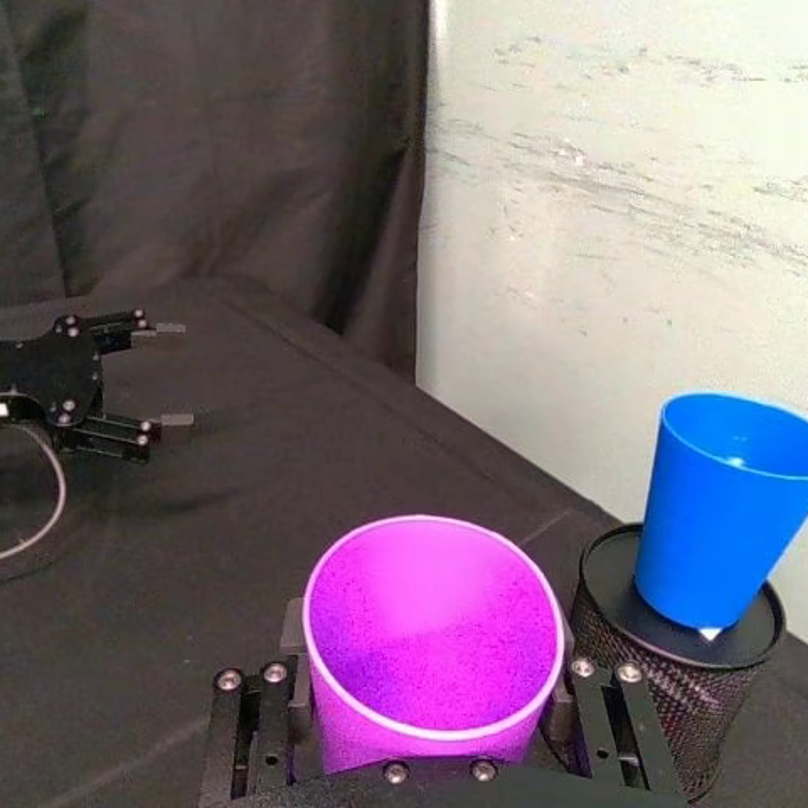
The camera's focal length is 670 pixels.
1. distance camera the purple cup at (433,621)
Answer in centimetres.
Roughly 16.1 centimetres.
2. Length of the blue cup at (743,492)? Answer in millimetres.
close to 94 millimetres
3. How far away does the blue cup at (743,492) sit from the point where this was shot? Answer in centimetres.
About 22.6 centimetres from the camera.
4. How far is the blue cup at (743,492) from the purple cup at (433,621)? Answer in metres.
About 0.132 metres apart.
